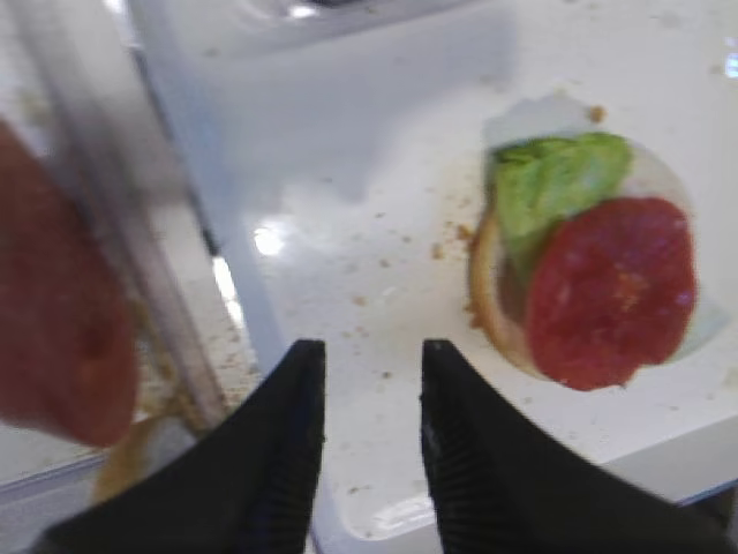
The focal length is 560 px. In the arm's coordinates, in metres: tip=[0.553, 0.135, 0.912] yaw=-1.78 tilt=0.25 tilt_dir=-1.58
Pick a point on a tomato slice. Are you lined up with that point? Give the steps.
Tomato slice: pixel (614, 285)
Where the gripper would land: (315, 259)
Offset right in the picture ≈ 0.096 m
Offset up in the picture ≈ -0.007 m
Picture right, in the arm's axes = (cos(yaw), sin(yaw)) = (cos(-1.78), sin(-1.78)) = (-0.208, -0.978)
Picture up, in the arm's axes = (-sin(yaw), cos(yaw)) = (0.978, -0.208)
Move = offset right × picture right + offset up × picture up = 0.096 × (-0.208, -0.978) + (-0.007) × (0.978, -0.208) = (-0.027, -0.092) m
Target = tip + move = (0.553, 0.135) + (-0.027, -0.092) = (0.526, 0.043) m
Length of the move = √((-0.027)² + (-0.092)²) = 0.096 m
Lined up (within 0.02 m)? 0.096 ≥ 0.02, so no
